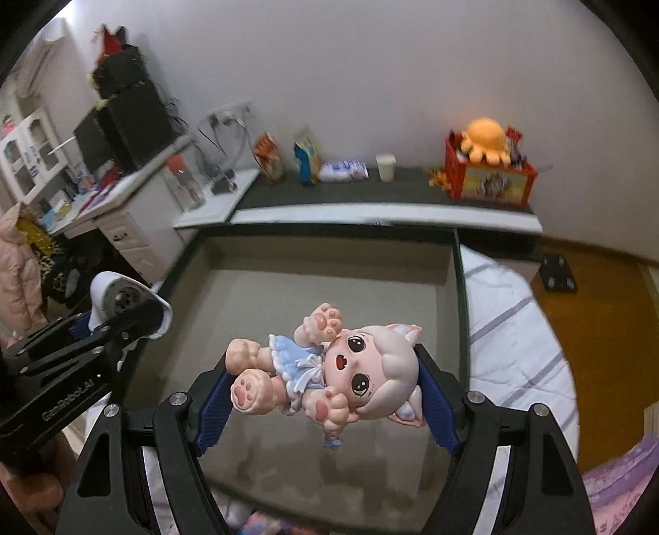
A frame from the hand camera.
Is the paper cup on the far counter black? No, the cup is white.
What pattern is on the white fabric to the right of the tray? It has dark greyish stripes.
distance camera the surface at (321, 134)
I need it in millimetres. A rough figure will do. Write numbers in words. nine hundred sixteen millimetres
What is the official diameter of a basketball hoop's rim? 18 inches (about 46 cm)
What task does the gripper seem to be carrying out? Holding a doll above a tray
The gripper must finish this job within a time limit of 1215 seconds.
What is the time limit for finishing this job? The time limit is 1215 seconds.
